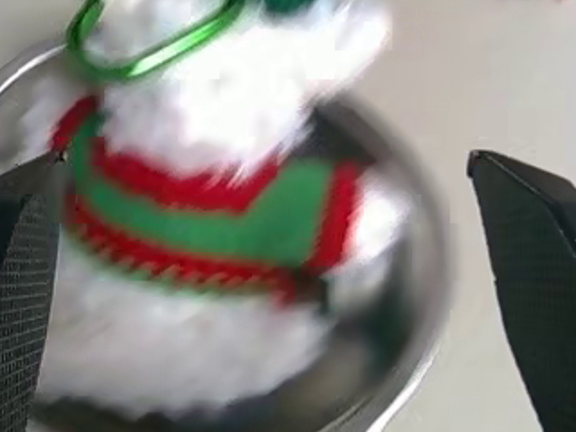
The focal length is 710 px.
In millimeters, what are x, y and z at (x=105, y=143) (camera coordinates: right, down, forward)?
(-45, -18, 172)

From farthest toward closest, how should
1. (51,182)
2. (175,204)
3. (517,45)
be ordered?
1. (517,45)
2. (175,204)
3. (51,182)

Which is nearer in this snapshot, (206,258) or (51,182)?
(51,182)

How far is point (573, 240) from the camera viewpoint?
0.279ft

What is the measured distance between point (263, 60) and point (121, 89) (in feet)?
0.112

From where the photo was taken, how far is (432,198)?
203 millimetres

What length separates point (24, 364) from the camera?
3.29 inches

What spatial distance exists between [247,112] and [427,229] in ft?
0.213

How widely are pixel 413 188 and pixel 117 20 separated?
0.097 meters

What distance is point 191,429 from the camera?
0.191 m

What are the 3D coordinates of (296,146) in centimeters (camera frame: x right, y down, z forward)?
(0.2, -2.0, 20.1)

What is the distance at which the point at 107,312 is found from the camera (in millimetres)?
183

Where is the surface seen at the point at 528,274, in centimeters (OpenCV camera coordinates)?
(3.1, 0.7, 9.6)

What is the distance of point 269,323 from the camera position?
0.199m

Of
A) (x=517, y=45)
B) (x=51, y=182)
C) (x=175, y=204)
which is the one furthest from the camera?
(x=517, y=45)

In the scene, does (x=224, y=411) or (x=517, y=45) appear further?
(x=517, y=45)

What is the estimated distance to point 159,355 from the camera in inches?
7.40

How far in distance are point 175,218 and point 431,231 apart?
72mm

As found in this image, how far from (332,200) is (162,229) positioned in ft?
0.150

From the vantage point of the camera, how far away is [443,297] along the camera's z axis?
0.644 ft

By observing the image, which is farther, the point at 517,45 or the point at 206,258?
the point at 517,45

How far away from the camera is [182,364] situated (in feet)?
0.623

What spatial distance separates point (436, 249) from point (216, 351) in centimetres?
6.6
